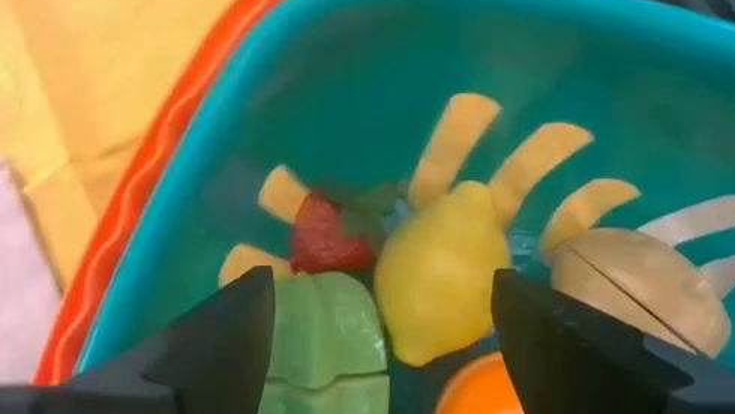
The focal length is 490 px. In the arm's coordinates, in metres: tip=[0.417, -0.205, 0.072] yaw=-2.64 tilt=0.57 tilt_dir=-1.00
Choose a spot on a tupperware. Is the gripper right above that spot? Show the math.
Tupperware: pixel (636, 117)
Going straight down, the gripper lands at: (372, 310)
Gap right in the picture ~ 0.065 m
Gap up in the picture ~ 0.046 m
Picture right, in the arm's axes = (cos(yaw), sin(yaw)) = (cos(-2.64), sin(-2.64)) = (-0.877, -0.481)
Picture up, in the arm's axes = (-sin(yaw), cos(yaw)) = (0.481, -0.877)
Move = gap right * picture right + gap up * picture up = 0.065 * (-0.877, -0.481) + 0.046 * (0.481, -0.877) = (-0.035, -0.072) m
Goal = tip + move = (0.417, -0.205) + (-0.035, -0.072) = (0.382, -0.277) m
Distance to move = sqrt((-0.035)**2 + (-0.072)**2) = 0.080 m
Lined up (within 0.02 m)? 0.080 >= 0.02, so no
